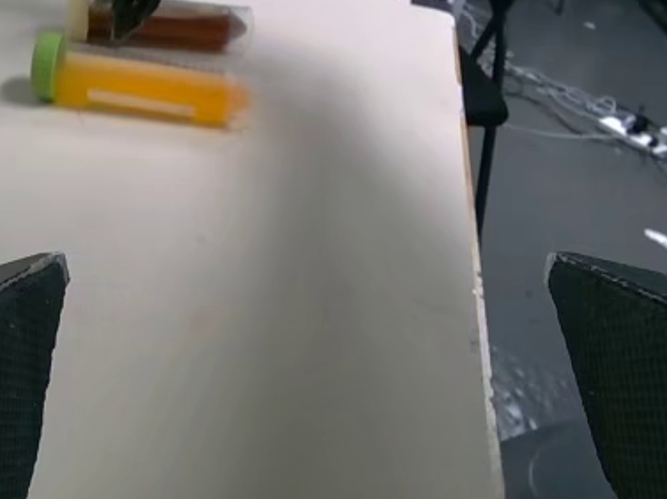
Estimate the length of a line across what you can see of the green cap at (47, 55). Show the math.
Real span: about 3.5 cm
Endpoints: (38, 97), (53, 30)
Span in the image = sqrt((53 - 38)^2 + (97 - 30)^2) = 69 px
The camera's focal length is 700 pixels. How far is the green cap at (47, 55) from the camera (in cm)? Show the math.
Depth = focal length * real span / span in the image = 700 * 3.5 / 69 = 35.5 cm
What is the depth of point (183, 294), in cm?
25.5
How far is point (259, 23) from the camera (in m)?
0.503
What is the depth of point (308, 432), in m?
0.212
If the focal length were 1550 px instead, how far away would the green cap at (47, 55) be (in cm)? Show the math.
Depth = focal length * real span / span in the image = 1550 * 3.5 / 69 = 78.6 cm
